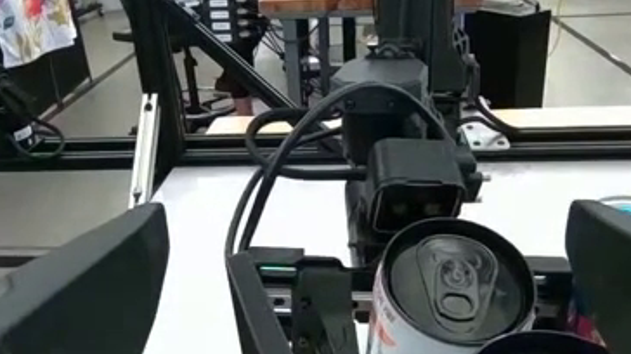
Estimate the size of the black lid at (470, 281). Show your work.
Real span ~ 5.3 cm
Edge pixels: (387, 281), (533, 281)
Span in the image = 533 - 387 = 146 px
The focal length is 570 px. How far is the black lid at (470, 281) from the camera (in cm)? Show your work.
Depth = focal length * real span / span in the image = 570 * 5.3 / 146 = 20.7 cm
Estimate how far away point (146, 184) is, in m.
0.69
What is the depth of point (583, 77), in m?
3.42
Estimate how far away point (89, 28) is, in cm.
491.4
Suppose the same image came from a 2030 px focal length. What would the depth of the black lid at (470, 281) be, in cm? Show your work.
Depth = focal length * real span / span in the image = 2030 * 5.3 / 146 = 73.7 cm
